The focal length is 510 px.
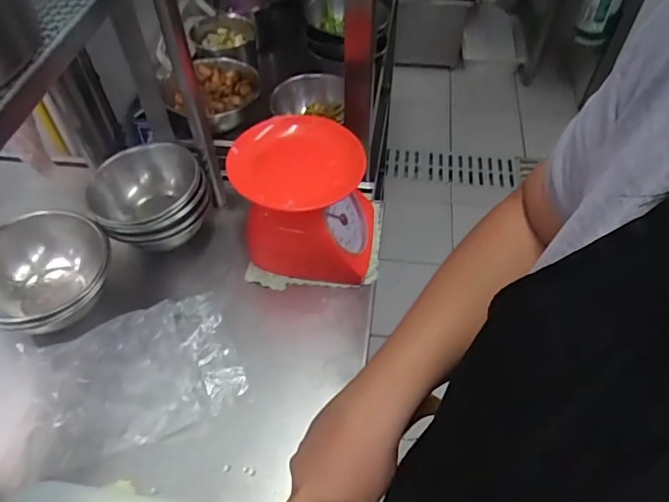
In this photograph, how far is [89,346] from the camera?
2.102ft

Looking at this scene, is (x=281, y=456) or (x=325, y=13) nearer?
(x=281, y=456)

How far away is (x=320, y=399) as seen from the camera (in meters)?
0.623

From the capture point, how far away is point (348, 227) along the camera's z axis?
72.2 centimetres

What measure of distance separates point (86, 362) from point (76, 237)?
0.186m

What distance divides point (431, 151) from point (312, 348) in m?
2.042

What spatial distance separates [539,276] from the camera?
273mm

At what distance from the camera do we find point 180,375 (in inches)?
24.93

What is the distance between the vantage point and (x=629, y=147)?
0.252 metres

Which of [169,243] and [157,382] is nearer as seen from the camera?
[157,382]

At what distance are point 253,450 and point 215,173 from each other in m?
0.427

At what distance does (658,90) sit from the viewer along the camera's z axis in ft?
0.776

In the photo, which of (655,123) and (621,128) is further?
(621,128)

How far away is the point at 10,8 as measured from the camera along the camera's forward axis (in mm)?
306

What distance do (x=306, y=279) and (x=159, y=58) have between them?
44.2 centimetres

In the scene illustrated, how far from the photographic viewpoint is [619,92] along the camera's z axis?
275mm

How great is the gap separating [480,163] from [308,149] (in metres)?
1.974

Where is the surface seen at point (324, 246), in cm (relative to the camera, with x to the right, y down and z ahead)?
(-1.4, -0.6, 70.3)

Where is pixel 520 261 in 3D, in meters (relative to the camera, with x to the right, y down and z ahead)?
(0.147, 0.008, 0.406)

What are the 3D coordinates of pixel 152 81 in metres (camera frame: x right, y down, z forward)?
(-0.320, -0.298, 0.904)

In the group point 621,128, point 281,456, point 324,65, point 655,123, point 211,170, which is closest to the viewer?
point 655,123

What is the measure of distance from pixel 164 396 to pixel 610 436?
52.1 cm

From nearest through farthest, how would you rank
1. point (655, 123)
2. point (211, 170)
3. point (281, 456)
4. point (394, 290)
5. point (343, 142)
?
1. point (655, 123)
2. point (281, 456)
3. point (343, 142)
4. point (211, 170)
5. point (394, 290)
